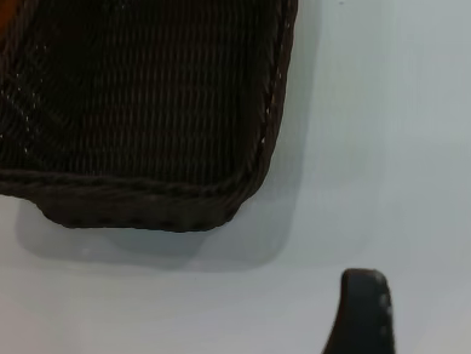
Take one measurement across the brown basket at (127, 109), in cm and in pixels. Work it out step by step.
True size ≈ 20.6 cm
Edge pixels: (9, 30), (286, 71)
Size in the image = √((286 - 9)² + (71 - 30)²) = 280 px
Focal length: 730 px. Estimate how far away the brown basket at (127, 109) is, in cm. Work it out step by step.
Depth = focal length · true size / size in the image = 730 · 20.6 / 280 = 53.7 cm
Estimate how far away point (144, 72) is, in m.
0.61
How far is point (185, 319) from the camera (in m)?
0.49
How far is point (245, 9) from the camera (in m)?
0.65
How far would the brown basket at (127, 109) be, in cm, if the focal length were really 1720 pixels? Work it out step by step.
Depth = focal length · true size / size in the image = 1720 · 20.6 / 280 = 126.5 cm
